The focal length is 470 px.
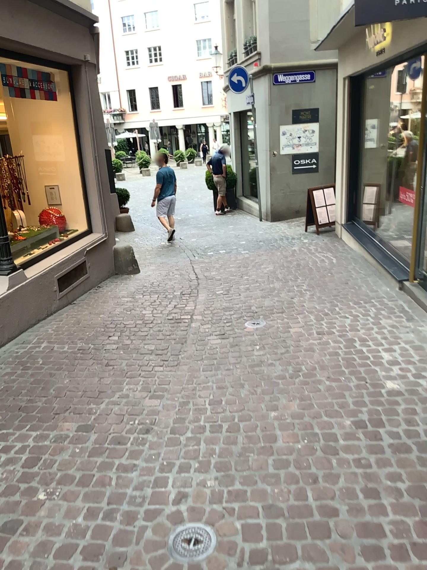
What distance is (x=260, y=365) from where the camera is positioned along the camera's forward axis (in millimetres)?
3639

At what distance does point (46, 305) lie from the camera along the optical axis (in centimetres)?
485

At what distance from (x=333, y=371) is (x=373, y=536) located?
1.54m

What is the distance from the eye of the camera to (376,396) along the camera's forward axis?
3.02 meters

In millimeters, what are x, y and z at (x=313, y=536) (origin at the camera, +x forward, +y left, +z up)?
(1953, -417, -1063)

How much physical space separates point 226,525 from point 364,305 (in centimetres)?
315

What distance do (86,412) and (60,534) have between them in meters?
1.04

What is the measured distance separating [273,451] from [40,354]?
7.75ft

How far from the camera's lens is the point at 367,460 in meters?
2.40

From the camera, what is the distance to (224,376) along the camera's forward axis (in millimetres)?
3498

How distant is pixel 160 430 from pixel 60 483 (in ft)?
2.13

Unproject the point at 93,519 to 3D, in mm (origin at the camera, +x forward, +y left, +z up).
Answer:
(2143, 540, -1086)

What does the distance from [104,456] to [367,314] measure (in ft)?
9.43

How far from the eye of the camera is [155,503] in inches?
87.4

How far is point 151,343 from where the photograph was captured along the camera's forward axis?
13.9 feet

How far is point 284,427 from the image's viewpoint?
275 cm

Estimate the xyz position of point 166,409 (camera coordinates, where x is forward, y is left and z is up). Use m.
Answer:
(3.06, 0.30, -0.85)

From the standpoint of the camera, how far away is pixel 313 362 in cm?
358
